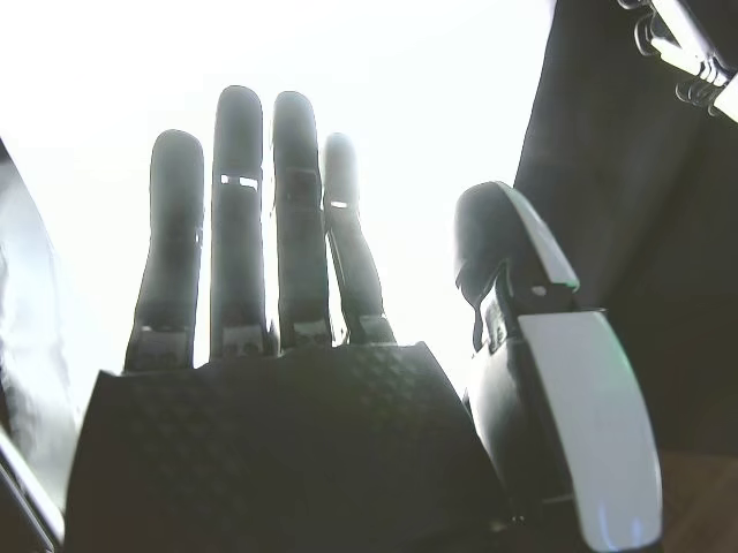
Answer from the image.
viewer distance to the surface at (122, 32) - 267 millimetres
viewer distance to the surface at (87, 118) - 286 millimetres
range to the surface at (92, 153) - 299 millimetres
the surface at (106, 129) camera range - 294 millimetres
estimated depth of the surface at (123, 33) - 267 millimetres
the surface at (111, 33) depth value - 265 millimetres
